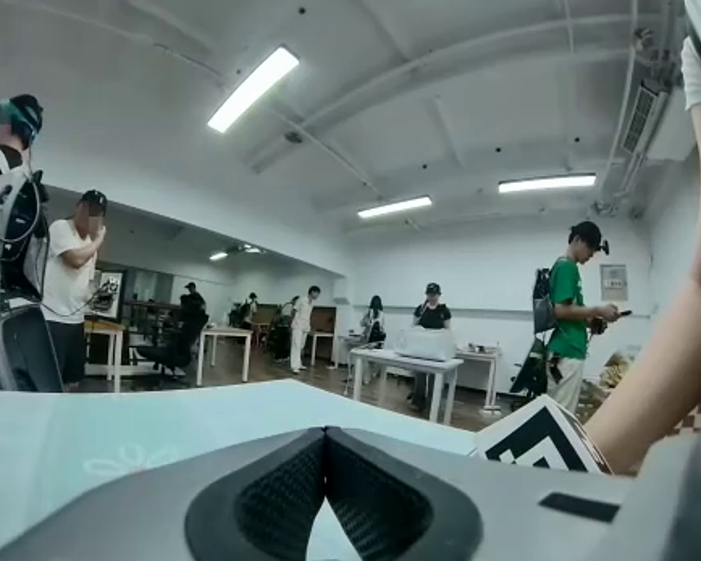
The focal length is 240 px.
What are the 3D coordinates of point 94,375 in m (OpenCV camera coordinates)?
(-2.652, 0.928, 1.608)

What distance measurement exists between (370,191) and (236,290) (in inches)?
163.63

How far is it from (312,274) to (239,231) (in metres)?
2.377

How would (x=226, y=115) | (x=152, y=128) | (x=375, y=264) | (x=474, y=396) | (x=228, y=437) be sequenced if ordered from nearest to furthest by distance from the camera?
(x=228, y=437)
(x=226, y=115)
(x=152, y=128)
(x=474, y=396)
(x=375, y=264)

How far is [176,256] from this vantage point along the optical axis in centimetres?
491.7

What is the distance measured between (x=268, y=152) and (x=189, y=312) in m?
2.499

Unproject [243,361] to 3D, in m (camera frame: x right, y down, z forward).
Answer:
(-1.915, 1.436, 3.940)

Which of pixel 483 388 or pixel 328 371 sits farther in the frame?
pixel 328 371

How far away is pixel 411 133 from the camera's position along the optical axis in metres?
3.045

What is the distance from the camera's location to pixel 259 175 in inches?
146.85

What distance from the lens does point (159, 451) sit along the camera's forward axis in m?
0.236

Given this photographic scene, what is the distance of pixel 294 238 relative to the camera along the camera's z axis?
4261 millimetres

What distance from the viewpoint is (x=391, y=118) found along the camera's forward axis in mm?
2839

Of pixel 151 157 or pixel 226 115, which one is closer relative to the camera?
pixel 226 115

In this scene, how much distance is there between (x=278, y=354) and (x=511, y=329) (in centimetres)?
437.1

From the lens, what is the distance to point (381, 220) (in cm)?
505.9

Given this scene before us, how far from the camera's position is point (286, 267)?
5.760 metres

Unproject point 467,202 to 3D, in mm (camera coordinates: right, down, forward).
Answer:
(2033, -1362, 4090)

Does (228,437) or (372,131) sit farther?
(372,131)

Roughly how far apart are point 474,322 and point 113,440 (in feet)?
15.201

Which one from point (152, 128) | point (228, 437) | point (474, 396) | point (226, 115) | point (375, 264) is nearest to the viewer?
point (228, 437)

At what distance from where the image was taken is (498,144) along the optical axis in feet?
9.492

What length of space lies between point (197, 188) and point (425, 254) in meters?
4.000
